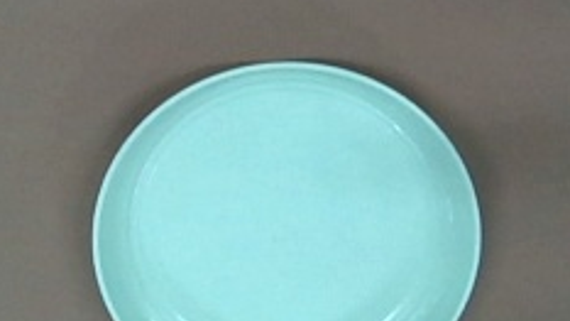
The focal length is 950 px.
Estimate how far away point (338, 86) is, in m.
0.474
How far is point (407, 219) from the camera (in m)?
0.501
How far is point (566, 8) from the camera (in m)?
0.476
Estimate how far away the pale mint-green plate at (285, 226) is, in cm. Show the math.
True size ≈ 19.7 cm
Opposite edges: (94, 237), (478, 237)
Size in the image = 478 − 94 = 384 px
Distance from the camera = focal length × true size / size in the image = 950 × 19.7 / 384 = 48.7 cm
